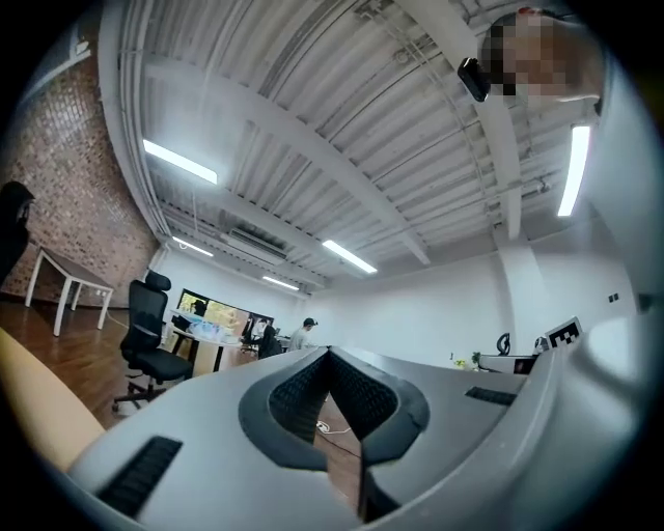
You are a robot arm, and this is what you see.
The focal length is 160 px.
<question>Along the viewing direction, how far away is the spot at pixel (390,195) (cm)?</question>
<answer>Approximately 196.0 centimeters</answer>
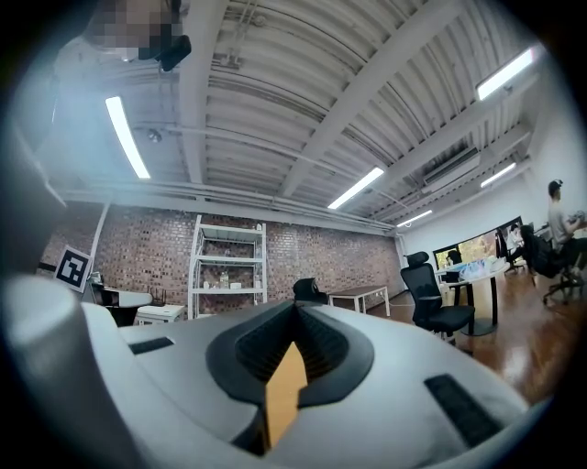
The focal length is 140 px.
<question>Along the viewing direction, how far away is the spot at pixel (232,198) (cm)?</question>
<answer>Approximately 222.5 centimeters</answer>
